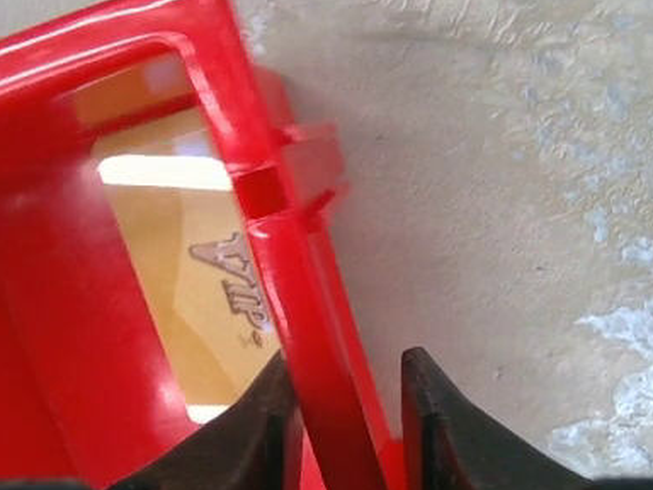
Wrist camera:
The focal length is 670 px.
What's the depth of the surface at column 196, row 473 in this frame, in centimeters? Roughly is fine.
Approx. 8 cm
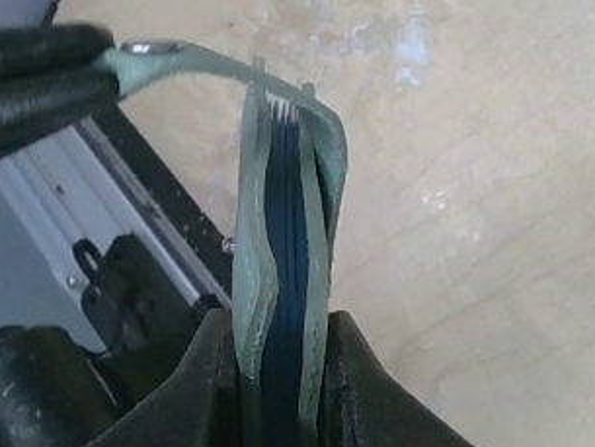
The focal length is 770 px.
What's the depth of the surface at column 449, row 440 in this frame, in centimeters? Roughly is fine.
Approx. 8 cm
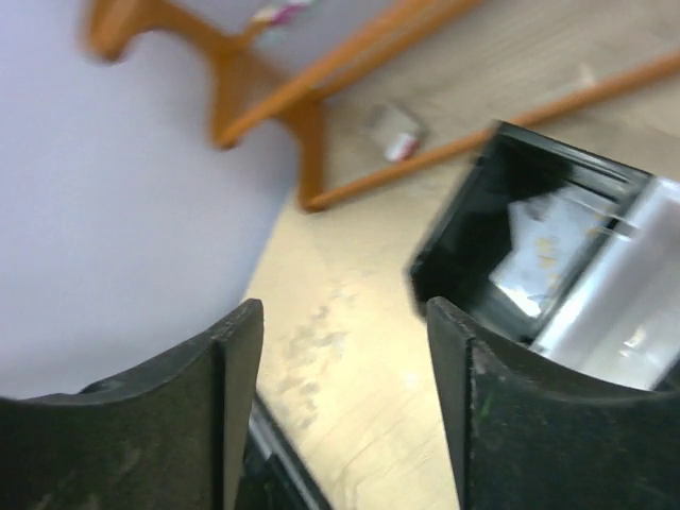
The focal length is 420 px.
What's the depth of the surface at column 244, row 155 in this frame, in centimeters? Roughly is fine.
Approx. 62 cm
